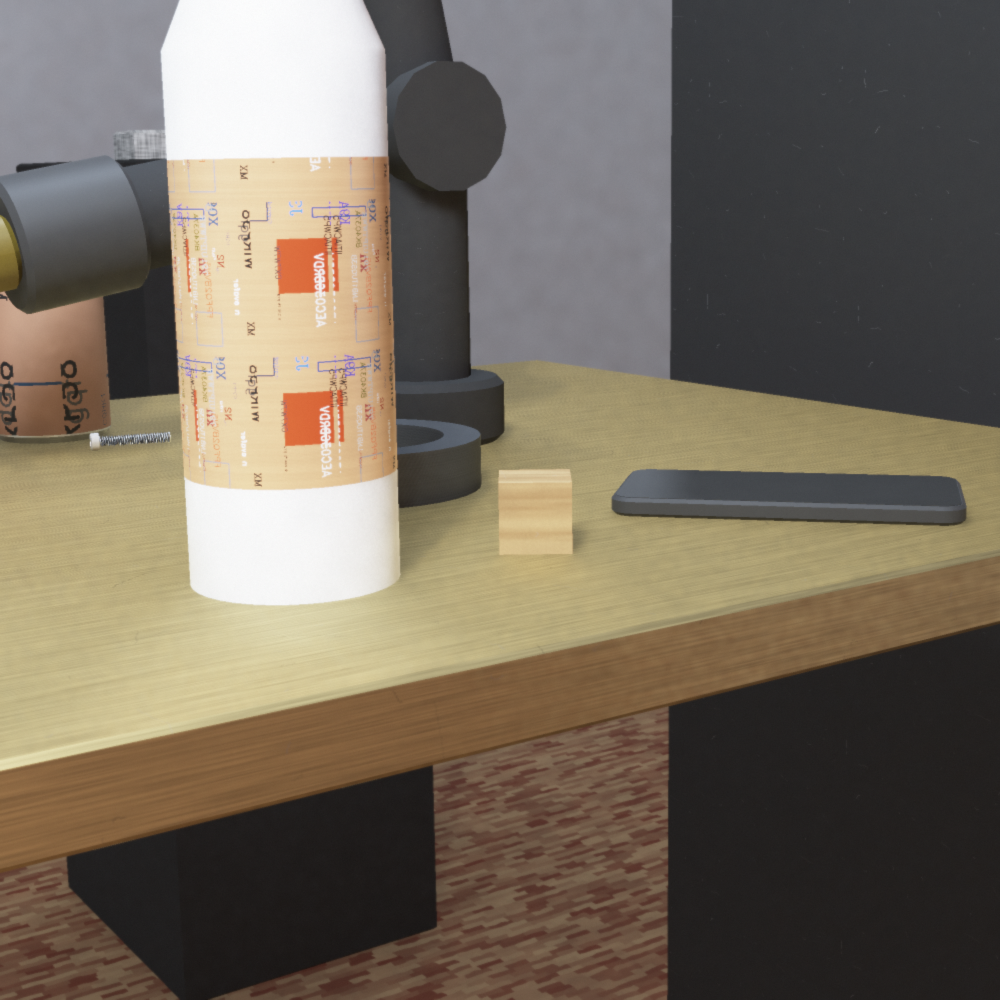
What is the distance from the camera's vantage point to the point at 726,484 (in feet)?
2.345

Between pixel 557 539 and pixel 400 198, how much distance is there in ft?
0.973

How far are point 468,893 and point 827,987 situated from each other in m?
1.217

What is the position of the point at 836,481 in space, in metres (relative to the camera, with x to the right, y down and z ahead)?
(0.148, -0.008, 0.717)

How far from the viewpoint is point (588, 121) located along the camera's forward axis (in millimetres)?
4115

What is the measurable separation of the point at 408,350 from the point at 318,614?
0.344 metres

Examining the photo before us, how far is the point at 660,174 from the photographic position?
4.218m

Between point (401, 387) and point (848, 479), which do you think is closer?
point (848, 479)

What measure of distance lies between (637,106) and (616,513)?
11.878ft

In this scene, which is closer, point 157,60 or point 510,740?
point 510,740

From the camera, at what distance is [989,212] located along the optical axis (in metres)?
1.072

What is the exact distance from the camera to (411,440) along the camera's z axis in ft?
2.605

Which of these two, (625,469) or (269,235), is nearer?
(269,235)

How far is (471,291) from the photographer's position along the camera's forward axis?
4075 mm

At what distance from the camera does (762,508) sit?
0.677m

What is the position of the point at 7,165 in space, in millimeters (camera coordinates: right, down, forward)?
(-1089, -740, 3603)

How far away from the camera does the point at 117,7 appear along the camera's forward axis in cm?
363.3

